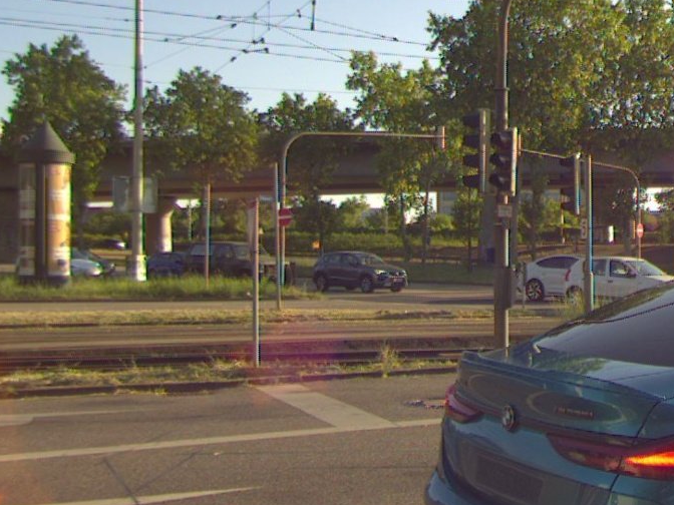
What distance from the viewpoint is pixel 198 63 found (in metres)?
79.5

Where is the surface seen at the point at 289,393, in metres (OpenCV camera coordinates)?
(-0.43, 1.37, 10.37)

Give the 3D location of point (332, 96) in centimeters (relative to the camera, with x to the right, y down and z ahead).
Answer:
(-7, -865, 5861)

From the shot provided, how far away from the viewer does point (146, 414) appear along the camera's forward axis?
370 inches

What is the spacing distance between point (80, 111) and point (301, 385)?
235 feet

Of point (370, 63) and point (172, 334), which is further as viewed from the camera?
point (370, 63)

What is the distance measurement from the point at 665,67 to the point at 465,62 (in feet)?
36.7

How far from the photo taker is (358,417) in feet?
28.4

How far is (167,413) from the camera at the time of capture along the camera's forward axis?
9360 millimetres

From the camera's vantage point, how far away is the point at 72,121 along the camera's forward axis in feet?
257

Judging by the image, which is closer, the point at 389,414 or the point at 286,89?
the point at 389,414

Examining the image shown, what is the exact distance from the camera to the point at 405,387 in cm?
1066

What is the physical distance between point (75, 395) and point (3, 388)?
2.81 feet

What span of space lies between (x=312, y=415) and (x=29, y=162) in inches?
1058

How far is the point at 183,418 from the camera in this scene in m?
9.05

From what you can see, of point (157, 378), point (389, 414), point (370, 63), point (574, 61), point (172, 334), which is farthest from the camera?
point (370, 63)

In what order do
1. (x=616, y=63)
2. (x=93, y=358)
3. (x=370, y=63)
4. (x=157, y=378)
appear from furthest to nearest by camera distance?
(x=370, y=63) > (x=616, y=63) > (x=93, y=358) > (x=157, y=378)

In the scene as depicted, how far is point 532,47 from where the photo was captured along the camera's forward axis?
45.7 metres

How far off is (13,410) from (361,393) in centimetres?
313

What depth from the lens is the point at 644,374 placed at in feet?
9.72

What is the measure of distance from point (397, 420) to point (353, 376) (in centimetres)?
310

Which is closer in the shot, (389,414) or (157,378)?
(389,414)

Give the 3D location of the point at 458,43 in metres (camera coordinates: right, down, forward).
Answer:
(6.19, -10.20, 50.10)
